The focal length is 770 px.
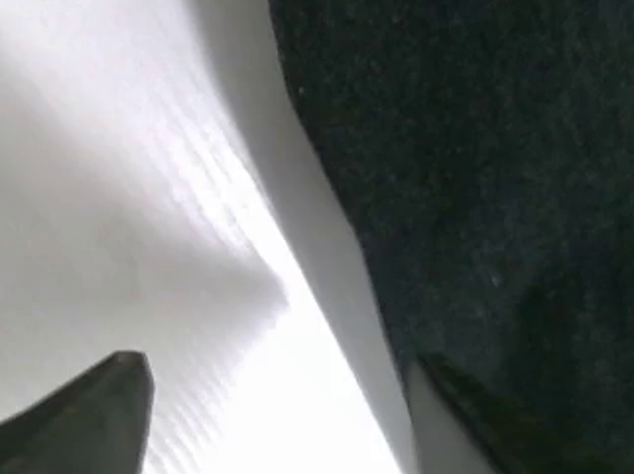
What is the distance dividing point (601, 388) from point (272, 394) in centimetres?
8.0

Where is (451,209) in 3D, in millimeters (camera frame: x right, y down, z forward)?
(30, -6, 173)

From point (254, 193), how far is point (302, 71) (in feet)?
0.10

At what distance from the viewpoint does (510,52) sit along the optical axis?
167 millimetres

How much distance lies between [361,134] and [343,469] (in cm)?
8.5

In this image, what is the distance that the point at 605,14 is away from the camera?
0.557 feet

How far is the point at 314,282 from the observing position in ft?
0.60

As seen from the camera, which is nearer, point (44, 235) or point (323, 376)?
point (44, 235)

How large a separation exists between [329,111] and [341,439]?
0.08 metres

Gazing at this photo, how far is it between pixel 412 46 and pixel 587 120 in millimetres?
45

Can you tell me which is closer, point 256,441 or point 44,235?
point 44,235

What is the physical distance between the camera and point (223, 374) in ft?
0.58

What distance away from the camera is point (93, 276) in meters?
0.16

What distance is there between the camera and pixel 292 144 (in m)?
0.17

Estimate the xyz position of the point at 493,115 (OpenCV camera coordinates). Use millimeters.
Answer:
(38, -26, 169)

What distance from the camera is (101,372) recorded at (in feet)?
0.42

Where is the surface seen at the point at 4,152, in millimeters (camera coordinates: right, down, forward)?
(-62, -17, 153)

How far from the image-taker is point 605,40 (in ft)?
0.56

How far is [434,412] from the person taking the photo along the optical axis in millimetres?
124

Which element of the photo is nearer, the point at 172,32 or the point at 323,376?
the point at 172,32
